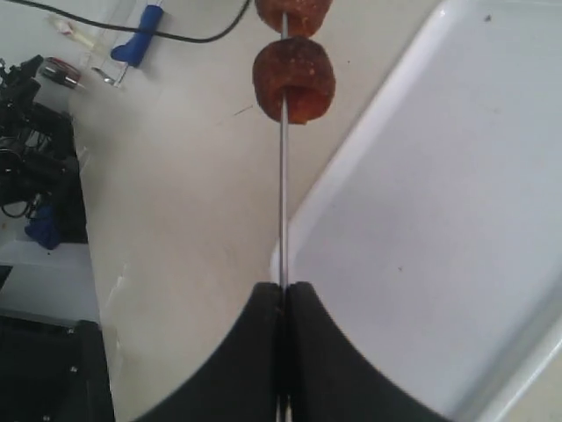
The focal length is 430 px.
Q1. Which of the spot at pixel 330,352 and the spot at pixel 503,36 is at the greater distance from the camera? Answer in a sentence.
A1. It would be the spot at pixel 503,36.

Q2. I'd like the distance from the camera to the spot at pixel 218,328. Tell me briefly.
A2. Roughly 385 mm from the viewpoint.

Q3. Which is more close to camera, the spot at pixel 304,66 or the spot at pixel 274,253? Tell me briefly.
A3. The spot at pixel 304,66, by the look of it.

Q4. Between the spot at pixel 218,328 and the spot at pixel 549,316, what's the distance? Tell me briefly.
A4. Approximately 267 mm.

Q5. depth from camera for the spot at pixel 546,110
Tell me briefly.
A5. Maybe 232 mm.

Q6. Distance from camera to the spot at pixel 549,316: does it exceed 110 mm? (yes/no)
A6. yes

Q7. Work out how far the spot at pixel 304,66 is from the spot at pixel 274,253. Tell me briefly.
A7. About 252 mm.

